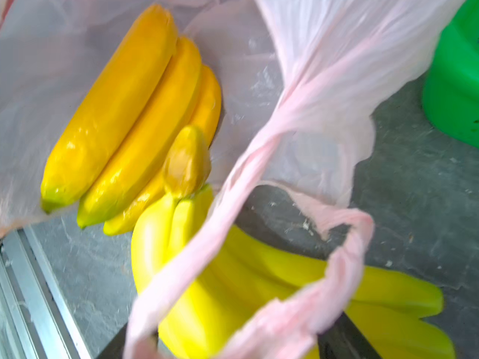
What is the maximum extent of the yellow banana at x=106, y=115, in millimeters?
176 mm

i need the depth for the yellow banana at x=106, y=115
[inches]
7 in

